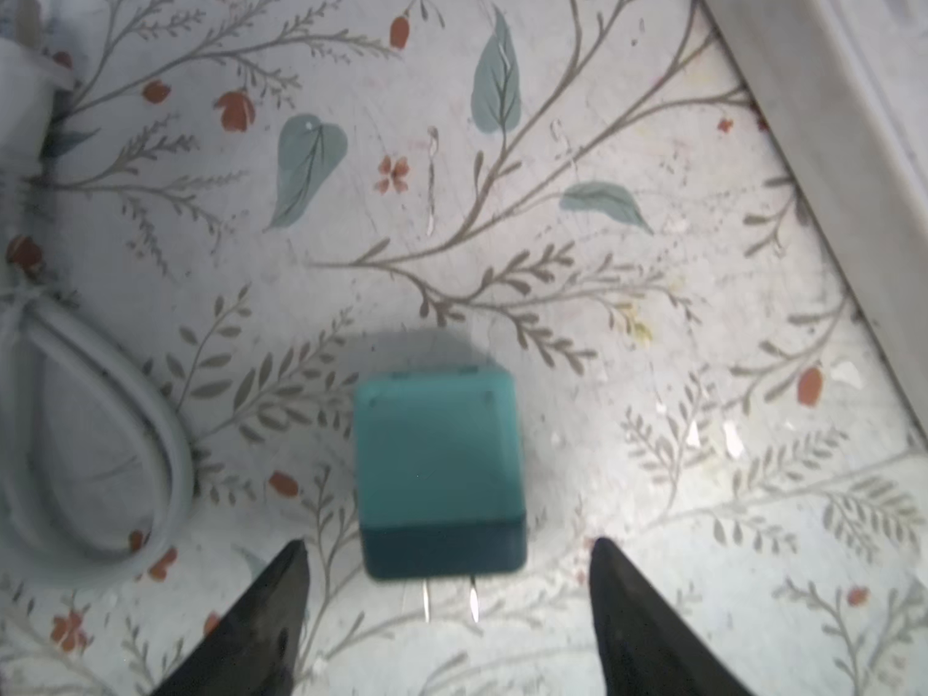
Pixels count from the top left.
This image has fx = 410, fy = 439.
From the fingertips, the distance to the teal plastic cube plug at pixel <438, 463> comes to 2.1 cm.
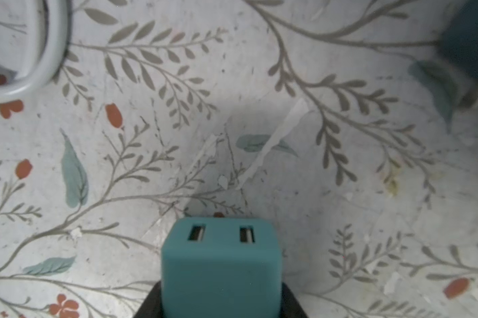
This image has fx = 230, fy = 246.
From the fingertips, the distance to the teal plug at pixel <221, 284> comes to 2.5 cm.
